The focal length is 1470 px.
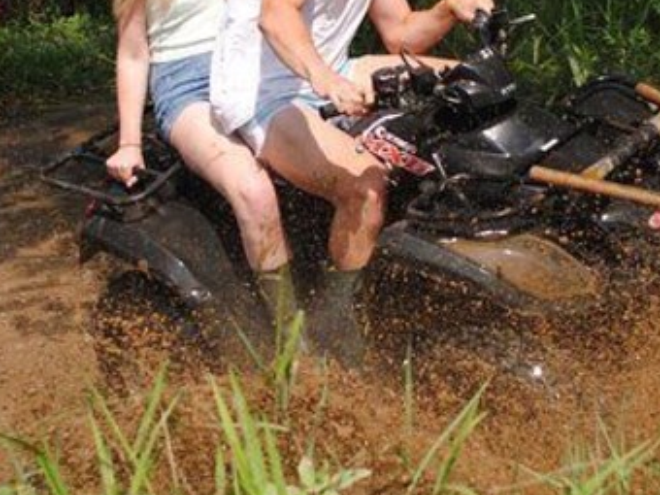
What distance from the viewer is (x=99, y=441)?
276cm

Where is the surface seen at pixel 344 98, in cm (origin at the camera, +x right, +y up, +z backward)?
(4, 38, -372)

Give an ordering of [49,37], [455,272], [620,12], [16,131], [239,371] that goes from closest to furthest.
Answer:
[455,272], [239,371], [620,12], [16,131], [49,37]

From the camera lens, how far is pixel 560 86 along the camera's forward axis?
20.9 ft

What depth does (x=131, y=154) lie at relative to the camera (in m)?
4.53

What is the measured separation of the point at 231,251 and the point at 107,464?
1.92 metres

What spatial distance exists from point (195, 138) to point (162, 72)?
0.41m

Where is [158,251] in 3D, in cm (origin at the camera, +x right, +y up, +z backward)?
(-51, -1, -440)

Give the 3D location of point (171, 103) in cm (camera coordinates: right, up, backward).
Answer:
(-51, 47, -473)

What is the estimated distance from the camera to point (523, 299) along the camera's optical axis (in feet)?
12.2

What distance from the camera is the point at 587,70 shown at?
20.4 ft

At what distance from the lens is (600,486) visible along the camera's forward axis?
2602 mm

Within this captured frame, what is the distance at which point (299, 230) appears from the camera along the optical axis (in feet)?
15.2

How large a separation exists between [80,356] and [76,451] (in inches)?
47.5

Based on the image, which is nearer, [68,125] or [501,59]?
[501,59]

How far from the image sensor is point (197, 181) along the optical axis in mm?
4631

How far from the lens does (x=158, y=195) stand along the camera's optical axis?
4.54 metres

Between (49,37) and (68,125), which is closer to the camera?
(68,125)

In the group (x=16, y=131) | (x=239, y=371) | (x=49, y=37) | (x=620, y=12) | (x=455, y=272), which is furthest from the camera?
(x=49, y=37)

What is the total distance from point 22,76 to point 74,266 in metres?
4.35

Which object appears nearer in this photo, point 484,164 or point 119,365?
point 484,164

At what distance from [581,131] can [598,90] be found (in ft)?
0.79

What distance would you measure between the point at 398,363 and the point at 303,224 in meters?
0.71
